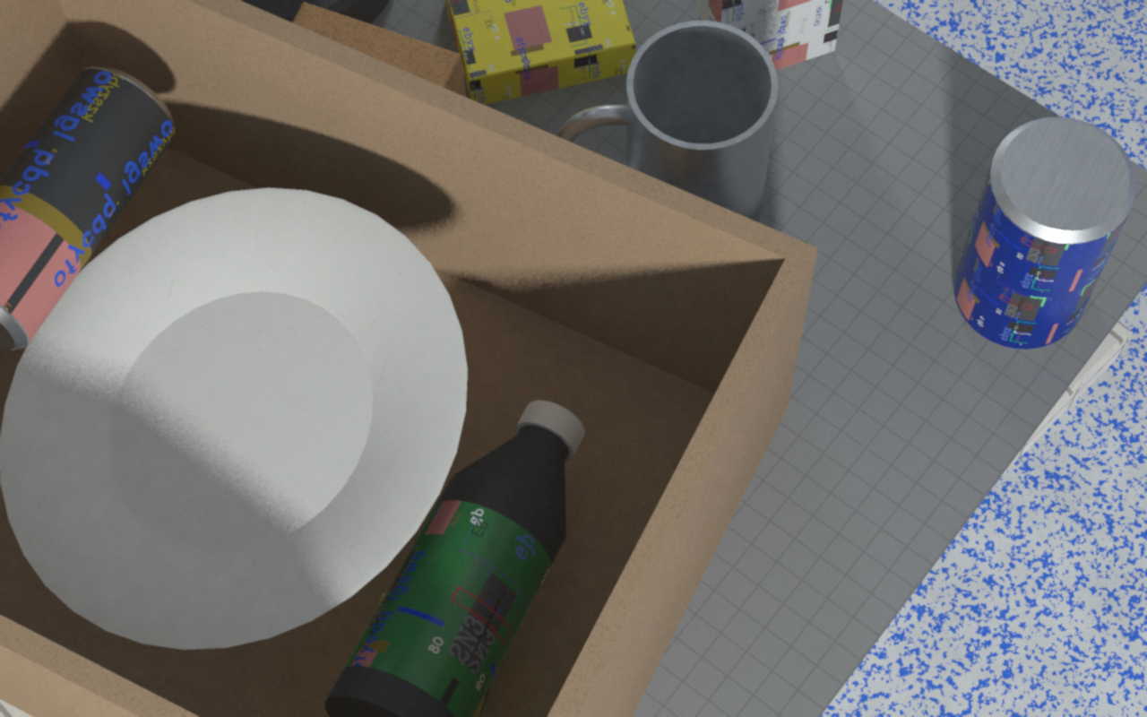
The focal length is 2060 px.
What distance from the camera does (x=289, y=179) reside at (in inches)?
41.17

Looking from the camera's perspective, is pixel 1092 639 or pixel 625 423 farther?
pixel 1092 639

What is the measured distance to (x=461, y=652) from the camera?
2.864 ft

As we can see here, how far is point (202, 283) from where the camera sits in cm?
94.7

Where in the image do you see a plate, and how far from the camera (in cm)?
(233, 418), 91.9 cm

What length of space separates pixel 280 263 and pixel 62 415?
0.120 m

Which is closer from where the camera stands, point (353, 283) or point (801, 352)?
point (353, 283)

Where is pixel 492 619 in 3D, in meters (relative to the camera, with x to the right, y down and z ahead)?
(-0.035, 0.112, 0.886)

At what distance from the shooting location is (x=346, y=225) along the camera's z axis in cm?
93.3

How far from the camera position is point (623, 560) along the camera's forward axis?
3.237 ft

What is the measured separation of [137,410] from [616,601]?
25.9cm

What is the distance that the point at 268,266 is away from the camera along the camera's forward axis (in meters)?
0.942

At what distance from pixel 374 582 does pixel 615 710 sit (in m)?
0.157

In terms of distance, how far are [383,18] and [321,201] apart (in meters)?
0.216

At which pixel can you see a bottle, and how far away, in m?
[466,580], 0.885 m

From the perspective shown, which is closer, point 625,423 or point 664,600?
point 664,600

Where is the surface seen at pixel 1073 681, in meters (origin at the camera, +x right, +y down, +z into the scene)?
(0.461, 0.298, 1.898)

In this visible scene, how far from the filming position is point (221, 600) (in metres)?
0.875

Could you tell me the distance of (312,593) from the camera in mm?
864
